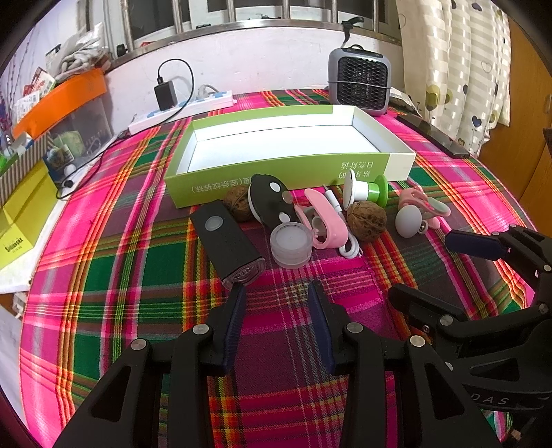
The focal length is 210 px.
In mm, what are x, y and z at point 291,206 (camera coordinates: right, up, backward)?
(12, 21, -158)

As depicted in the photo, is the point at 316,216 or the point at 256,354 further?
the point at 316,216

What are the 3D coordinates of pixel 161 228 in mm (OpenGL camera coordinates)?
(-102, 5, -170)

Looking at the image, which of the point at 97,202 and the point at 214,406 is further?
the point at 97,202

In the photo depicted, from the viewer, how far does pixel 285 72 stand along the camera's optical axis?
0.45 m

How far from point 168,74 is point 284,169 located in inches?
20.15

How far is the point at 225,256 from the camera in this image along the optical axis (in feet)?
0.40

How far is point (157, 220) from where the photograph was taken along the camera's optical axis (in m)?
0.18

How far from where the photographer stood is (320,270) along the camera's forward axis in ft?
0.45

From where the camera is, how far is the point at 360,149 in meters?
0.24

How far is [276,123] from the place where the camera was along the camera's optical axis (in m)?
0.27

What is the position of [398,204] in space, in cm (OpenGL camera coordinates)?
(10.8, 2.6, -16.3)

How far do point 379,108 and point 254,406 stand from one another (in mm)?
449

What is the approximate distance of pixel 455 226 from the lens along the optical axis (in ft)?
0.51

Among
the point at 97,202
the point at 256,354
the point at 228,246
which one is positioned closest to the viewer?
the point at 256,354

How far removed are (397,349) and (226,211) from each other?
0.13m

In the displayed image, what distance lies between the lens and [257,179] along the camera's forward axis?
0.15 m

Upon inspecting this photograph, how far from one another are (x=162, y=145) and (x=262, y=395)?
355 mm

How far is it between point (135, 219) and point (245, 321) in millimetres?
156

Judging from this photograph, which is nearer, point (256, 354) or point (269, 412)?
point (269, 412)

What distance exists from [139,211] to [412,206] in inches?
10.00

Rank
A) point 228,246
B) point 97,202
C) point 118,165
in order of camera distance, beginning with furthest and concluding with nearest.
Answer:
point 118,165, point 97,202, point 228,246

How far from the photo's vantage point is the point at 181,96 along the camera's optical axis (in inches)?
17.48
